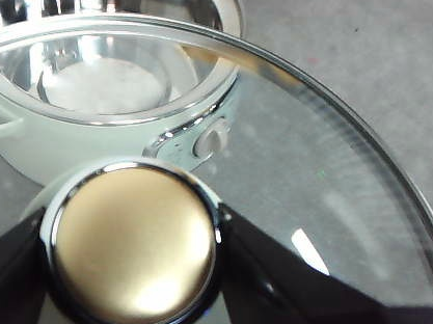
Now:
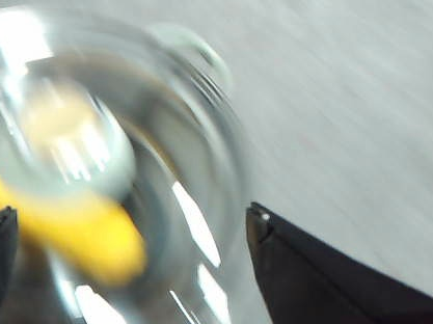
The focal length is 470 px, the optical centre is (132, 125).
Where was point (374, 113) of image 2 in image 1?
[379, 50]
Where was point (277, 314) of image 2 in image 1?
on the gripper
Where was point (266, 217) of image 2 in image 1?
on the gripper
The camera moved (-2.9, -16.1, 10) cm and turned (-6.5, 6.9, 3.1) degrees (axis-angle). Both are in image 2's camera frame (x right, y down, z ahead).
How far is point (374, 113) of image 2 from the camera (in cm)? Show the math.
Same point in image 1: (379, 50)
Lens distortion: small
With the camera's turn undone = (379, 50) rotated by (6.5, -6.9, -3.1) degrees = (310, -12)
Parallax in y = -12 − 113 = -125 px
Pixels from centre = -12 − 125 = -137 px
Depth = (focal length × move down − pixels from centre × move ahead) / parallax = (470 × (-16.1) − (-137) × 10) / (-125) = (-7567 − (-1370)) / (-125) = -6197 / (-125) = 49.6 cm
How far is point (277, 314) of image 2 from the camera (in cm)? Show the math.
Same point in image 1: it moves with the camera, so can't triangulate
Depth ≈ 11.3 cm
